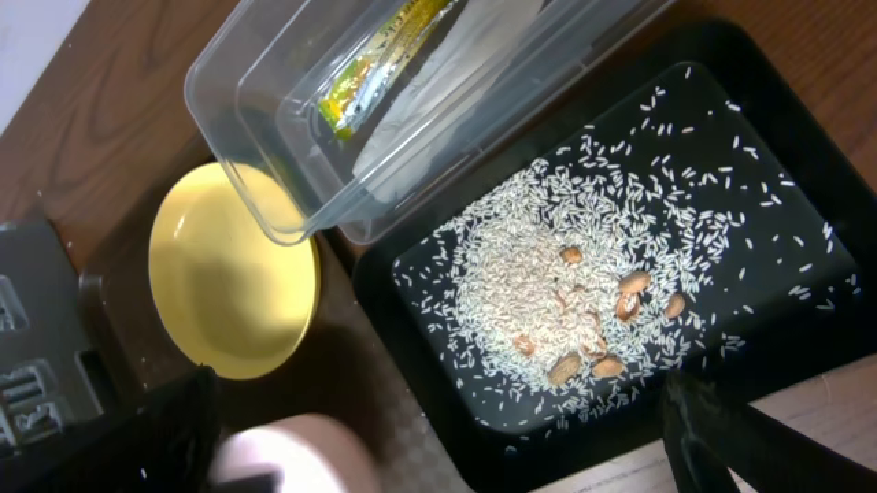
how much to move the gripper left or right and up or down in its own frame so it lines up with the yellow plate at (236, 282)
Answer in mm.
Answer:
179 millimeters to the left, 124 millimeters down.
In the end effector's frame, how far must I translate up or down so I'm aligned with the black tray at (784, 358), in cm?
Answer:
9.0 centimeters down.
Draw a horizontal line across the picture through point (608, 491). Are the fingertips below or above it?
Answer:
Above.
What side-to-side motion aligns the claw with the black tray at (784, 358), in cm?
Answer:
19.6 centimeters to the right.
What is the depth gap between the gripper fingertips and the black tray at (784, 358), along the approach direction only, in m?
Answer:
0.129 meters.
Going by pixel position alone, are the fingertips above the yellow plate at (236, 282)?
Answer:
No.
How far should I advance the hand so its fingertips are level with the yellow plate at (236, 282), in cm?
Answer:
27.2 centimeters.
